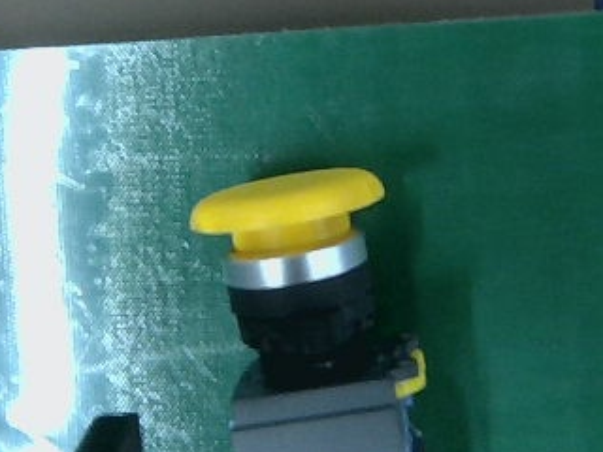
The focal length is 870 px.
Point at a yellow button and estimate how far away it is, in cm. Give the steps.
Position in the image: (291, 213)
Edge pixels: (193, 228), (378, 200)
Size in pixels = √((378 − 193)² + (228 − 200)²) = 187 px
Real size ≈ 3.9 cm
Depth = focal length × real size / size in pixels = 870 × 3.9 / 187 = 18.1 cm
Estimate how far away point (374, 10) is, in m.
0.266
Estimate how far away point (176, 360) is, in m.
0.199
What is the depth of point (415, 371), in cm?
18.0
